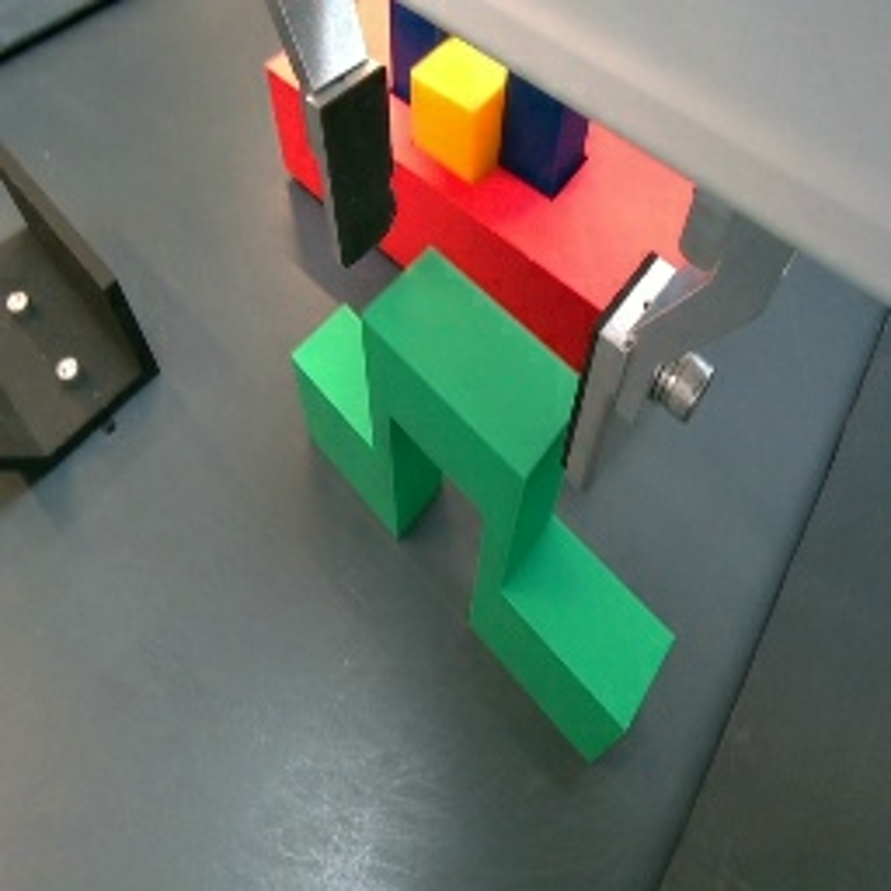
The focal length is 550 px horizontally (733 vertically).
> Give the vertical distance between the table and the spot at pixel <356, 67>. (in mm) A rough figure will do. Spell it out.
One hundred thirty-six millimetres
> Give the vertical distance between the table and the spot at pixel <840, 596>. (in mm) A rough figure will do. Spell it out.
Twenty-six millimetres
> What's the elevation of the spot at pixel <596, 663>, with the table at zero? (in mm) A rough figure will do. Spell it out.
Forty-five millimetres
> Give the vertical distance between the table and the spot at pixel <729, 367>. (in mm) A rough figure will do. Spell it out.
Zero millimetres
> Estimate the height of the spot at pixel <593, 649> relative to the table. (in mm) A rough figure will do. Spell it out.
Forty-four millimetres
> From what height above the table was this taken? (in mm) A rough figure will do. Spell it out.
Two hundred seventeen millimetres
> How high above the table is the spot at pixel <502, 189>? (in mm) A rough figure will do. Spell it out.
Fifty-four millimetres
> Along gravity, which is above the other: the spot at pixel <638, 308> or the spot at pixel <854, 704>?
The spot at pixel <638, 308>
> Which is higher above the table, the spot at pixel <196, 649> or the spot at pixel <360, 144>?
The spot at pixel <360, 144>
